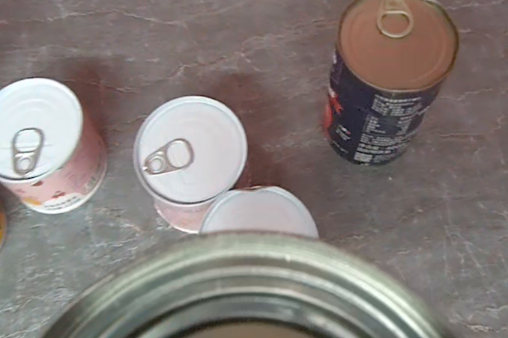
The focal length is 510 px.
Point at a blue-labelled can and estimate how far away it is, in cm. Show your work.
Pixel: (397, 42)
Edge pixels: (332, 67), (441, 85)
Size in pixels = √((441 − 332)² + (85 − 67)²) = 110 px
Physical size ≈ 6.5 cm
Distance from the camera = focal length × physical size ÷ size in pixels = 510 × 6.5 ÷ 110 = 30.1 cm
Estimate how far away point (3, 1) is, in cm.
47.2
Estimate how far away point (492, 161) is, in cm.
39.3
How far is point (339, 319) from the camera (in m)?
0.080
